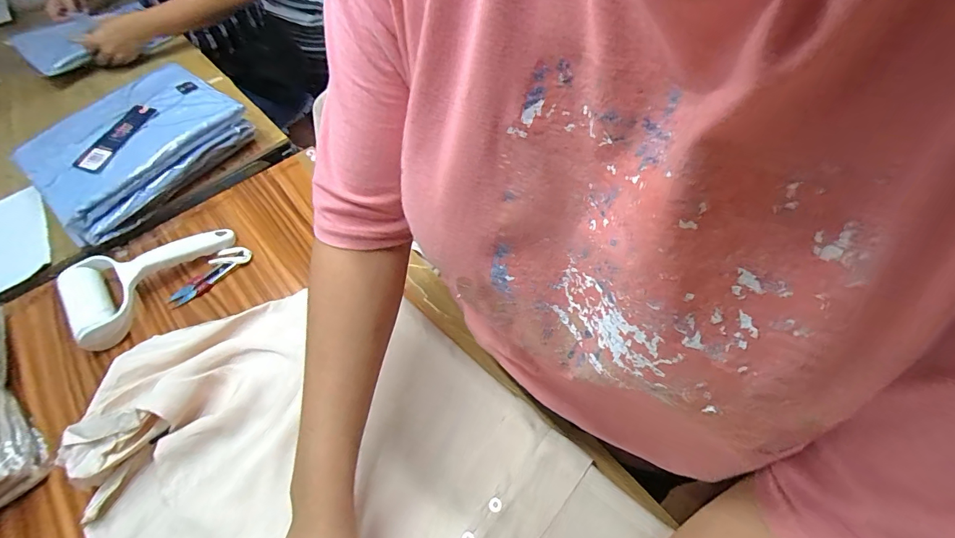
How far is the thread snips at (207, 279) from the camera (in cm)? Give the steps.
Edge pixels: (169, 303), (248, 248)
Real span ~ 11.9 cm
Apparent span = sqrt((248 - 169)**2 + (303 - 248)**2) = 96 px
Focal length ~ 430 px
Depth = focal length * real span / apparent span = 430 * 11.9 / 96 = 53.3 cm
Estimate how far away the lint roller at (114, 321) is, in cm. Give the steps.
Edge pixels: (66, 317), (235, 239)
Real span ~ 22.7 cm
Apparent span = sqrt((235 - 66)**2 + (317 - 239)**2) = 186 px
Depth = focal length * real span / apparent span = 430 * 22.7 / 186 = 52.5 cm
